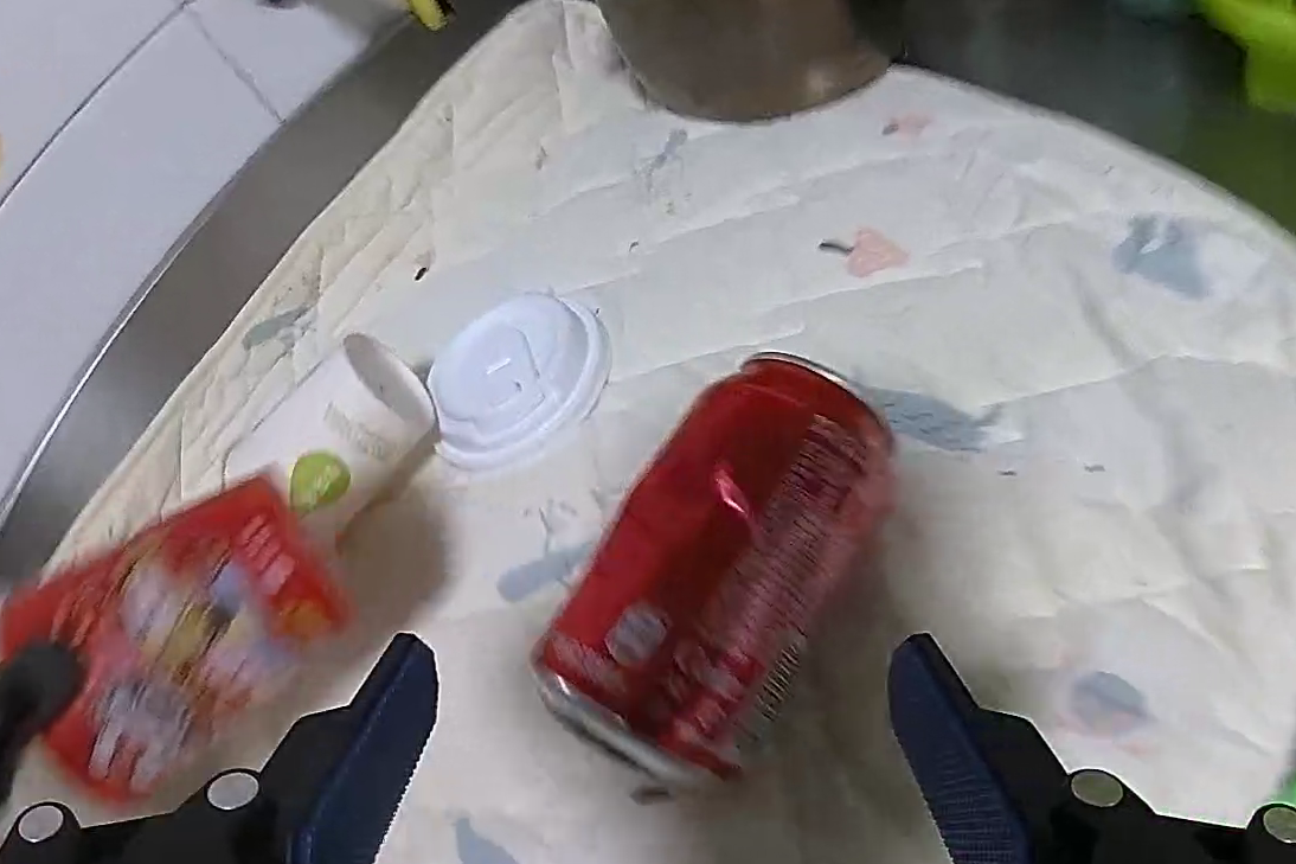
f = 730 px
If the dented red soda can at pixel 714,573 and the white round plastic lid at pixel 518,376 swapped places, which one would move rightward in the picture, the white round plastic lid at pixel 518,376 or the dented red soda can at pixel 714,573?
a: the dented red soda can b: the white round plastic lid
b
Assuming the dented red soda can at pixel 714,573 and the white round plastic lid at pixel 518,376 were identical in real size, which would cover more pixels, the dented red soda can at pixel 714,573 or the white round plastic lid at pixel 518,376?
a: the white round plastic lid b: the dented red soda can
b
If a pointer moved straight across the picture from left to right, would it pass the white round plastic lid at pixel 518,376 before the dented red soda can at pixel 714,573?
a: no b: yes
b
